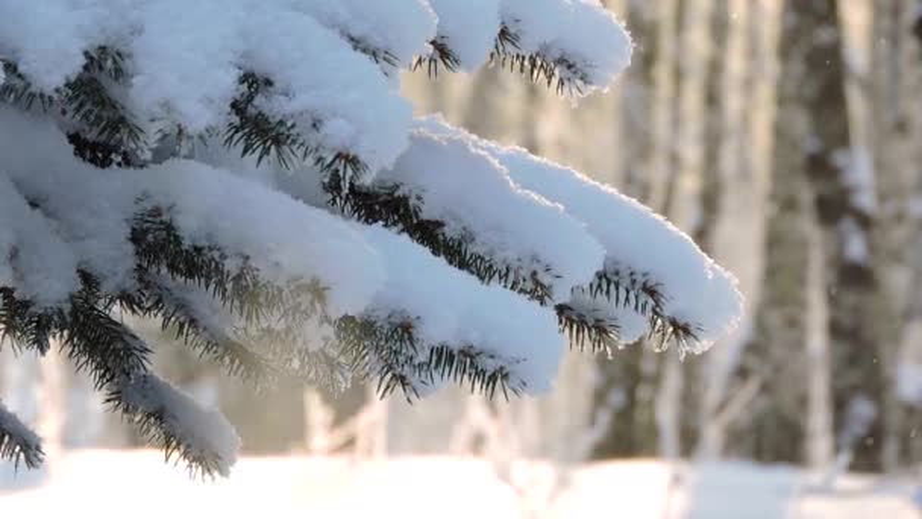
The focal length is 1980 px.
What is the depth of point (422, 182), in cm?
142.1
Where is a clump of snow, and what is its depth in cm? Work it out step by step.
Location: (627, 239)
Opposite edges: (429, 117), (739, 317)
Apparent span = √((739 − 429)² + (317 − 117)²) = 369 px
Actual span ≈ 27.0 cm
Depth = focal length × actual span / apparent span = 1980 × 27.0 / 369 = 144.9 cm
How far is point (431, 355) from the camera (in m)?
1.334
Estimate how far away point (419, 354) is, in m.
1.329
